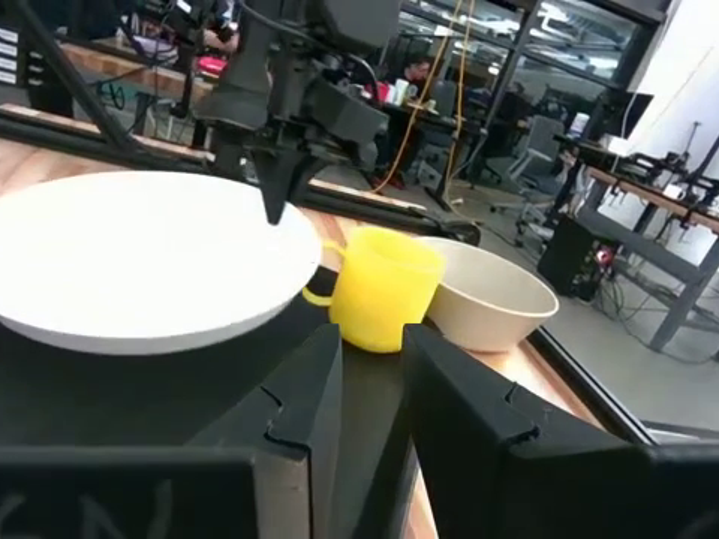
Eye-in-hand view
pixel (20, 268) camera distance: 327 millimeters
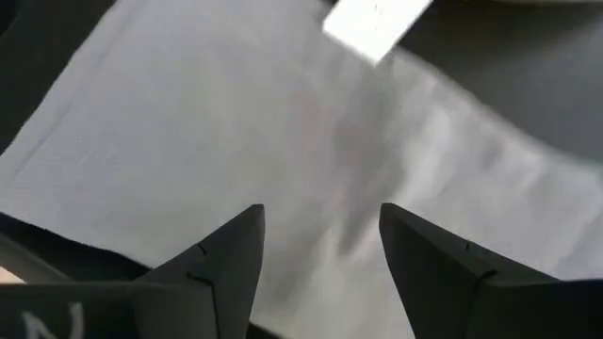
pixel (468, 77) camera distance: 135 millimeters
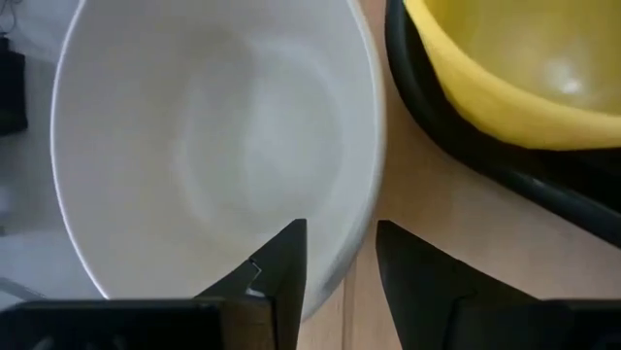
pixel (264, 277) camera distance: 66 millimeters
